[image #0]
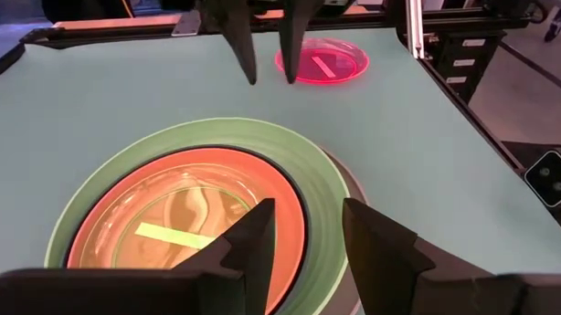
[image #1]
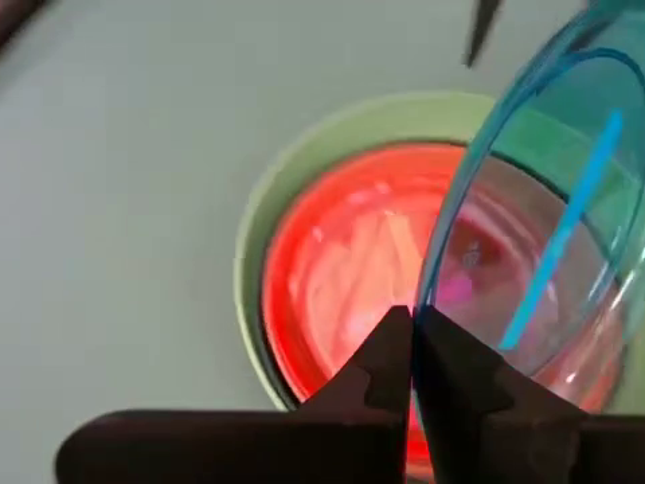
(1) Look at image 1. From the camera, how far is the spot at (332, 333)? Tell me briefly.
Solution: The depth is 23.1 centimeters.
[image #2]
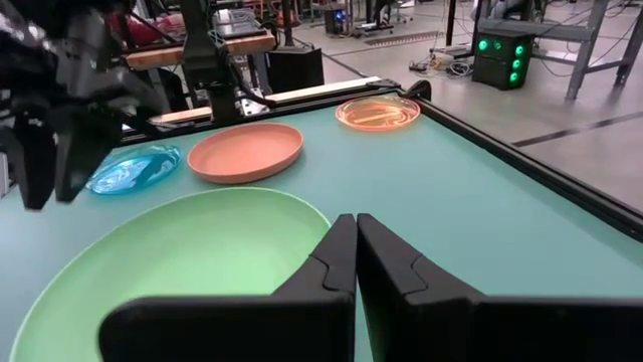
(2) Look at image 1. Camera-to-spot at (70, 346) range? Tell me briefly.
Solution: 25.7 centimeters or so.
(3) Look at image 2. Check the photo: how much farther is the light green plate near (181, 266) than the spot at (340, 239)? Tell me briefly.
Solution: Depth difference is 24.0 centimeters.
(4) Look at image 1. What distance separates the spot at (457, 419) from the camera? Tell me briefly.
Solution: It's 6.7 centimeters away.
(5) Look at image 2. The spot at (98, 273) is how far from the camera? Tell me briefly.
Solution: The camera is 30.4 centimeters from the spot at (98, 273).
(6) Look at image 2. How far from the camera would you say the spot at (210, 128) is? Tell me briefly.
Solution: Its depth is about 64.9 centimeters.
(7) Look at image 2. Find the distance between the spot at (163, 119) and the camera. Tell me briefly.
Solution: I'd say 69.2 centimeters.
